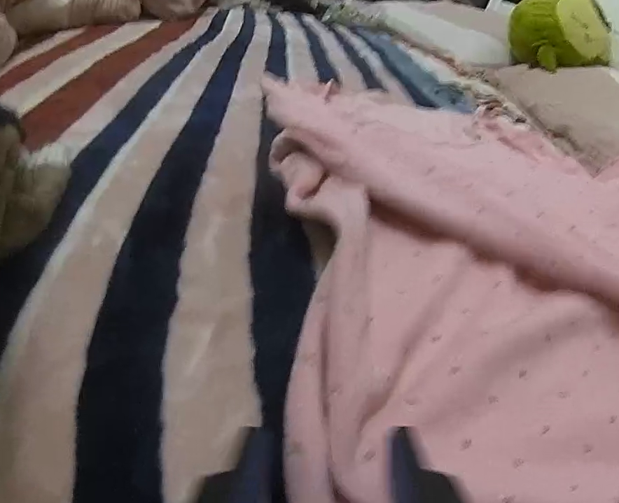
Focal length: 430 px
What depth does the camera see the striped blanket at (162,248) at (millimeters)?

215 mm

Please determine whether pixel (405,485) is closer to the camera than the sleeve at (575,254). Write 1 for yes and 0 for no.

1

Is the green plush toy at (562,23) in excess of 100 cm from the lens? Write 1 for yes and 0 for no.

0

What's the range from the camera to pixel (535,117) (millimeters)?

633 mm

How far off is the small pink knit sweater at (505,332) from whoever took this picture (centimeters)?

19.1 cm

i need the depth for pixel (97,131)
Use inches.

13.0 in

